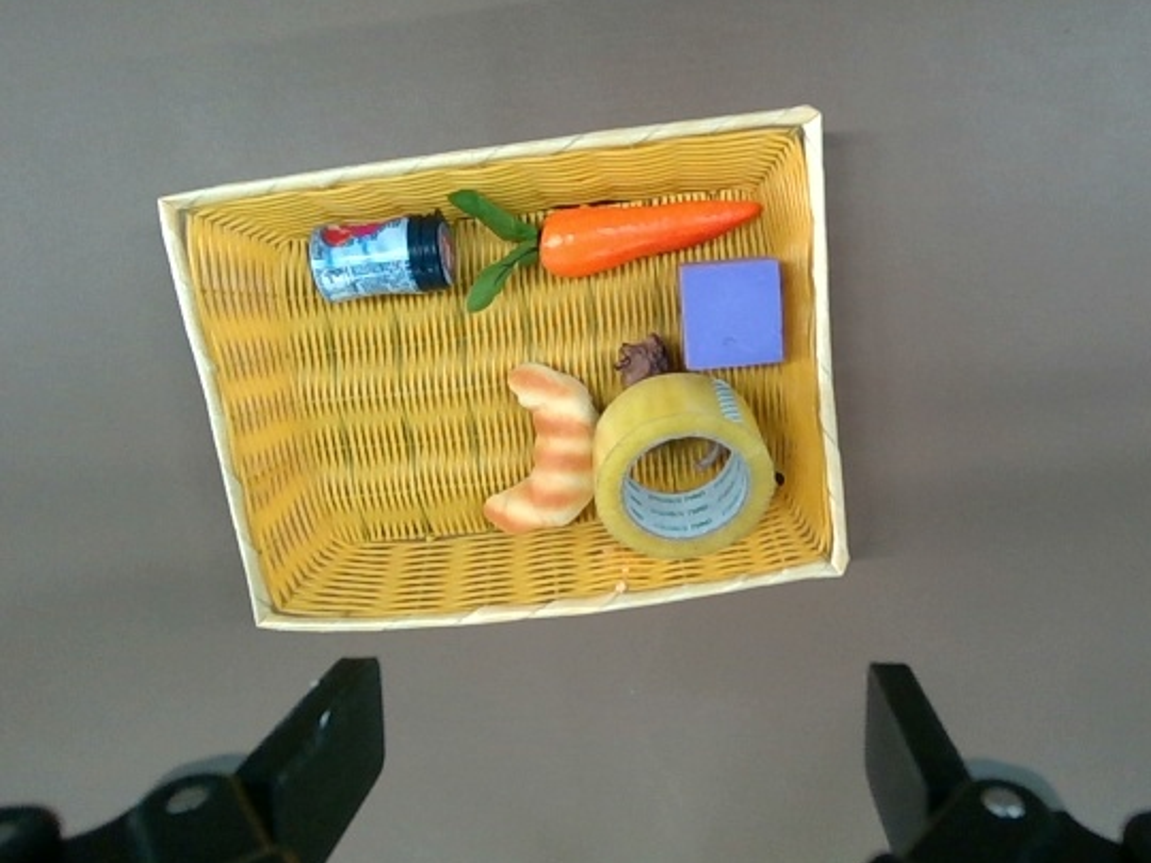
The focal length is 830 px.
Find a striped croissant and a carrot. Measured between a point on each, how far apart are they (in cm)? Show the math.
Striped croissant: pixel (550, 495), depth: about 54.2 cm
Carrot: pixel (589, 239), depth: about 51.5 cm
Difference across the image: about 16.6 cm
Depth difference = 54.2 - 51.5 = 2.7 cm
Straight-line distance = sqrt(difference across the image^2 + depth difference^2) = sqrt(16.6^2 + 2.7^2) = 16.8 cm
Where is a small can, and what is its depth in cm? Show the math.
Position in the image: (395, 256)
Edge pixels: (312, 265), (450, 250)
Span in the image = sqrt((450 - 312)^2 + (265 - 250)^2) = 139 px
True span: about 8.3 cm
Distance from the camera = focal length * true span / span in the image = 830 * 8.3 / 139 = 49.6 cm
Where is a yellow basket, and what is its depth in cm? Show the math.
Position in the image: (367, 416)
Edge pixels: (213, 424), (827, 341)
Span in the image = sqrt((827 - 213)^2 + (424 - 341)^2) = 620 px
True span: about 38.1 cm
Distance from the camera = focal length * true span / span in the image = 830 * 38.1 / 620 = 51.0 cm
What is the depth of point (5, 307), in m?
0.557
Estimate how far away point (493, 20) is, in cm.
52.5
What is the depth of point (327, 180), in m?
0.479
